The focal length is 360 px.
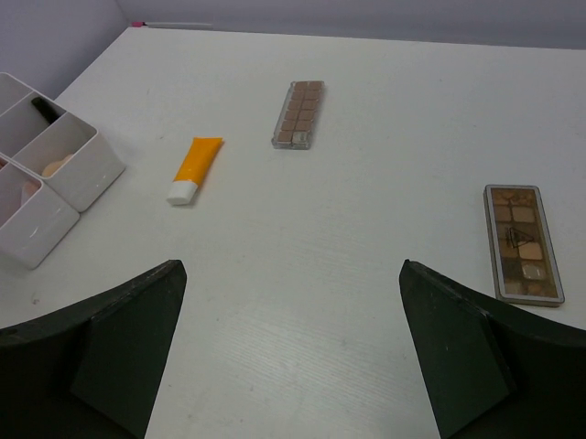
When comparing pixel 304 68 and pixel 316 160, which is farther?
pixel 304 68

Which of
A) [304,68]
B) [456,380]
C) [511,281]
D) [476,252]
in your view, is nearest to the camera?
[456,380]

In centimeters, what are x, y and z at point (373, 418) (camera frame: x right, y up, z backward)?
(6.8, -16.3, -29.1)

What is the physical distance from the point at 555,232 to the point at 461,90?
230mm

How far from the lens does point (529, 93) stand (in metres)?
0.455

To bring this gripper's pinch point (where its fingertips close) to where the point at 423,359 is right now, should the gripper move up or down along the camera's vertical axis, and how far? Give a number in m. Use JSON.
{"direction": "down", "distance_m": 0.027}

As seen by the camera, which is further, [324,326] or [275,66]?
[275,66]

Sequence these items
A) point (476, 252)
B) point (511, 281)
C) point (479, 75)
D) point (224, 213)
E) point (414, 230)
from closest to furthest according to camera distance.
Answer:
point (511, 281)
point (476, 252)
point (414, 230)
point (224, 213)
point (479, 75)

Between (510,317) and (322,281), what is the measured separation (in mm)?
287

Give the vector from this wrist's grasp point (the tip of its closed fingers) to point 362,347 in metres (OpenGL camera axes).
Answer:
(0.065, -0.096, -0.175)

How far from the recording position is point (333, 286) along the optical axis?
36.1 centimetres

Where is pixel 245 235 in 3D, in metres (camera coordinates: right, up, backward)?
(-0.050, -0.020, -0.415)

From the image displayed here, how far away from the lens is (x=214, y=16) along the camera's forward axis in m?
0.708

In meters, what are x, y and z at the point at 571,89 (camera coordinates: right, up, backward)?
(0.353, 0.162, -0.447)

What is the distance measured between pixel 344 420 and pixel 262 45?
23.18 inches

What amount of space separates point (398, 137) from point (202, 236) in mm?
271

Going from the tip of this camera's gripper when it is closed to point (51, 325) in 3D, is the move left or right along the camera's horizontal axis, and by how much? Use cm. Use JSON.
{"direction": "left", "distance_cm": 5.3}

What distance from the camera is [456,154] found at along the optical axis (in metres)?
0.424

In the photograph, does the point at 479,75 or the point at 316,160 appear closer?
the point at 316,160

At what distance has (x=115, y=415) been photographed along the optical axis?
0.093 metres

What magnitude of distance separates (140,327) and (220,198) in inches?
13.92

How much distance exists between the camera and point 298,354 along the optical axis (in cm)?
33.1

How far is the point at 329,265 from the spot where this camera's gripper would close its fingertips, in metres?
0.231

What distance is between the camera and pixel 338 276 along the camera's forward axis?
1.201ft

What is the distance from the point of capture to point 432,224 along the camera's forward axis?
0.379 meters

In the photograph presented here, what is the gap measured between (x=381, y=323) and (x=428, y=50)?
1.399 feet

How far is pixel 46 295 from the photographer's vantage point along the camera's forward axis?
1.378ft
